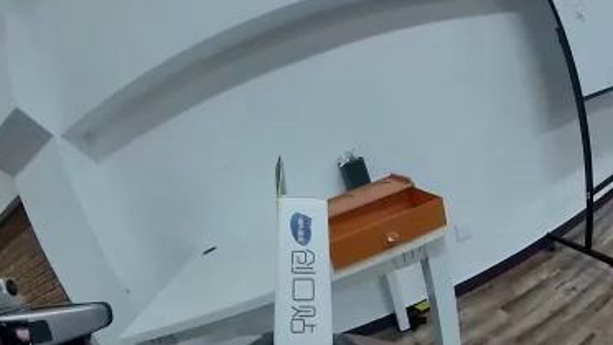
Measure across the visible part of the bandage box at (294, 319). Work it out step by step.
True span ≈ 2.3 cm
Endpoints: (274, 320), (332, 319)
Apparent span = √((332 - 274)² + (320 - 319)²) = 58 px
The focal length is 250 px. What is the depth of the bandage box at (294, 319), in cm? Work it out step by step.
Distance from the camera = focal length × true span / apparent span = 250 × 2.3 / 58 = 9.9 cm
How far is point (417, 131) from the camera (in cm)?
106.4
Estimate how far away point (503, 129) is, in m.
1.080
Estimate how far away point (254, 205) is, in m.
1.098
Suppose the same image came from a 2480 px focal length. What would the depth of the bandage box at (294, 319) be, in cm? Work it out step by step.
Distance from the camera = focal length × true span / apparent span = 2480 × 2.3 / 58 = 98.3 cm
